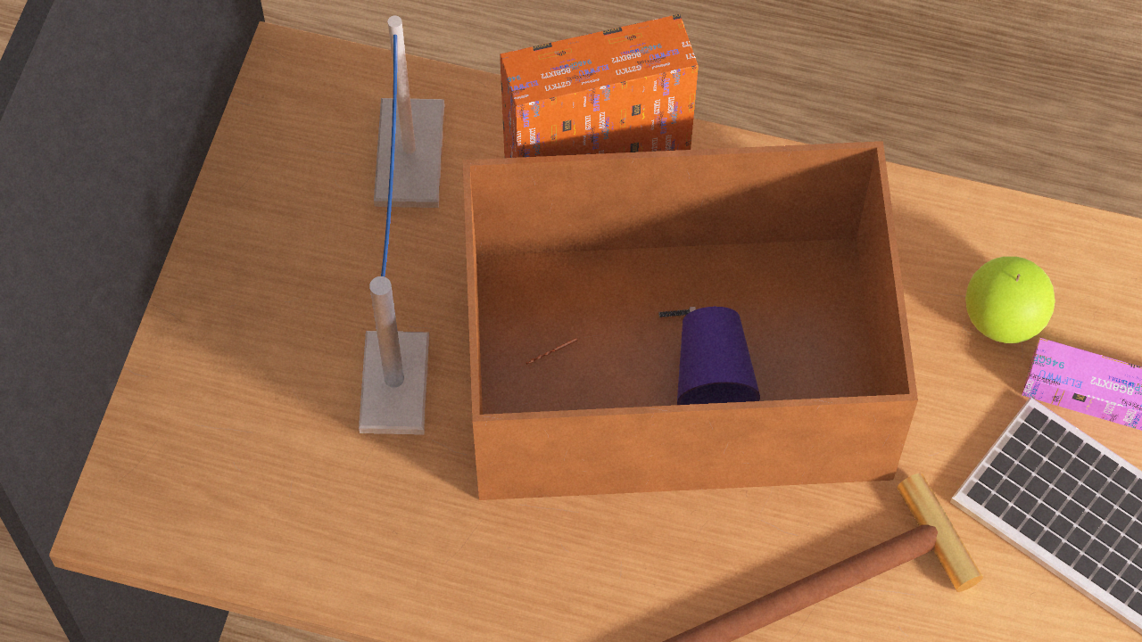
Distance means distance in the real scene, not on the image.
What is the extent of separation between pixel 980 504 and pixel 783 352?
0.769ft

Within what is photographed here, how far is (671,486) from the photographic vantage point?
2.124 metres

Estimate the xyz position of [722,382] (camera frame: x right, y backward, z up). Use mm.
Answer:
(136, -2099, -56)

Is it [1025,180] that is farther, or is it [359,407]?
[1025,180]

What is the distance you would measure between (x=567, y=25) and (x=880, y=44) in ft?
1.419

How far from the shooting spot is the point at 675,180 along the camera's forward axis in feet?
7.014

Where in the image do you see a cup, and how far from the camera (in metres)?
(715, 359), 2.111 metres

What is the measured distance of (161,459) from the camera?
7.046 feet

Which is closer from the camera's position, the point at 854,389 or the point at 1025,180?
the point at 854,389

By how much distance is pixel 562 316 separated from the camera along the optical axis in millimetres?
2213

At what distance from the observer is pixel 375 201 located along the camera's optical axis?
2261mm

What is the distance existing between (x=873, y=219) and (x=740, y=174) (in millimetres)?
130

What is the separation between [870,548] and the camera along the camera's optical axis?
208.7 centimetres

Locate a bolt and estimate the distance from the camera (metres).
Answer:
[676,312], 2.208 metres

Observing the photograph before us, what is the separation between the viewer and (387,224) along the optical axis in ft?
6.783

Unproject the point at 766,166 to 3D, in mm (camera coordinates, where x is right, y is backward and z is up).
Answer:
(178, -2124, 141)

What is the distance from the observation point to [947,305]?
2.223 meters

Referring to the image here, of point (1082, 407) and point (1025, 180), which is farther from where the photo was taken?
point (1025, 180)

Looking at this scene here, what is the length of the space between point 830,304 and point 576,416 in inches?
13.92
